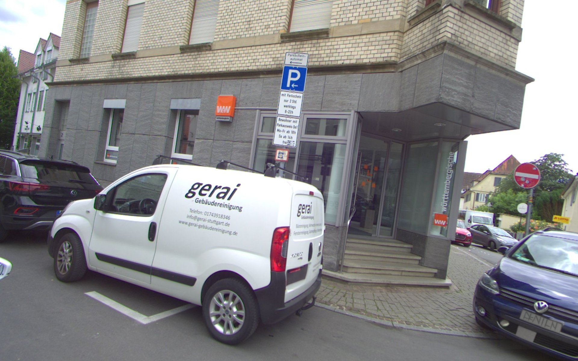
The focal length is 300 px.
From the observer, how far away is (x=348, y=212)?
5979 mm

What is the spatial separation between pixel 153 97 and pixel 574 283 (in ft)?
30.8

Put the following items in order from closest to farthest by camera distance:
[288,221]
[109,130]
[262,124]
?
[288,221], [262,124], [109,130]

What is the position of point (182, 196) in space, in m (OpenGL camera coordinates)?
(-1.21, -0.08, -3.33)

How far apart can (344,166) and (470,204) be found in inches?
2387

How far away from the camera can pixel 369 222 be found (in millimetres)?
9335

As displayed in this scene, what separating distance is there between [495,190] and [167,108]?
52981 millimetres

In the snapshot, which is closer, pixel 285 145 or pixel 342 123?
pixel 285 145

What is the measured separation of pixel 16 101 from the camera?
26904 mm

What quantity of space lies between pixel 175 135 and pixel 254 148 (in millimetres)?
2956

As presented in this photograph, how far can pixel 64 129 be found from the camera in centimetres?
1093

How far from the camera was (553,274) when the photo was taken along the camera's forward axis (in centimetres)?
386

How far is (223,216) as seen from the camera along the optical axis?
3.09 meters

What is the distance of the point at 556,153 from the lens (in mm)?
41541

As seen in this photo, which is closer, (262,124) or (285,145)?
(285,145)

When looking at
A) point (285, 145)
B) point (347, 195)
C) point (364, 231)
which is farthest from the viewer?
point (364, 231)

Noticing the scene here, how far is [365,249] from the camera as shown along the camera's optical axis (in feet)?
21.4

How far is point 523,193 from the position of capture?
3642 cm

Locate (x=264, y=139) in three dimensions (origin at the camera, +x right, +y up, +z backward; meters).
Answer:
(-0.57, 1.05, -6.60)

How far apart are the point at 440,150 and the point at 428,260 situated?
2.36 metres

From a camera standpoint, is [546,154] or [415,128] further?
[546,154]

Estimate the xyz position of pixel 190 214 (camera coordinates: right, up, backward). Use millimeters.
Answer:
(-1089, -268, -3229)

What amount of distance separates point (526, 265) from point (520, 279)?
0.63 meters
